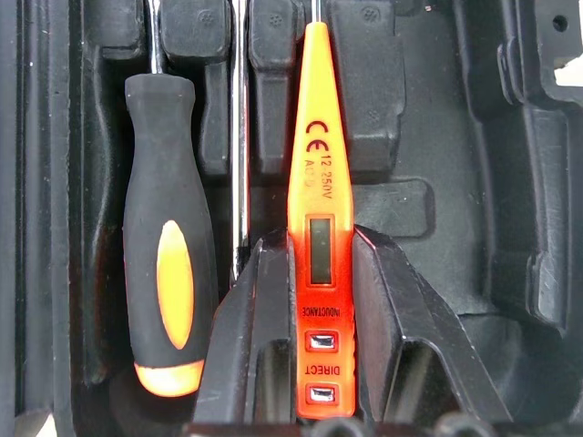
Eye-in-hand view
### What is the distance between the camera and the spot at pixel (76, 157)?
Estimated at 8.8 centimeters.

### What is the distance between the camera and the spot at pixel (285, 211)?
Estimated at 11.2 centimeters.

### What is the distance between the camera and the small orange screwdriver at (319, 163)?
Estimated at 9.2 centimeters.

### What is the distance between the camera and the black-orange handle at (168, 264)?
Estimated at 8.7 centimeters.

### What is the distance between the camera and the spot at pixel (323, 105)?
Estimated at 9.4 centimeters.

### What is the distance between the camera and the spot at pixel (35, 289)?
Estimated at 8.4 centimeters.

